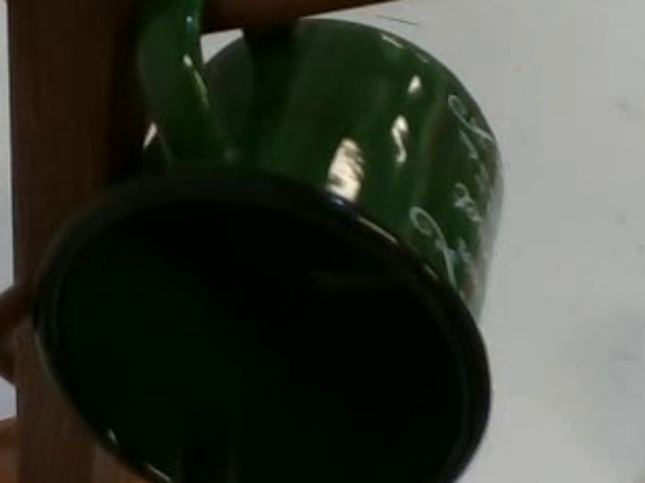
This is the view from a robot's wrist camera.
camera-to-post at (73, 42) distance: 23.6cm
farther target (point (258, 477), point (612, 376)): point (612, 376)
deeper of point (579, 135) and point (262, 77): point (579, 135)
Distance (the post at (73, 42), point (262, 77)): 3.9cm
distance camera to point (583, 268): 59.8cm
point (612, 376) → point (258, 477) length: 31.4cm
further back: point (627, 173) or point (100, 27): point (627, 173)
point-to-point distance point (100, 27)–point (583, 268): 40.5cm
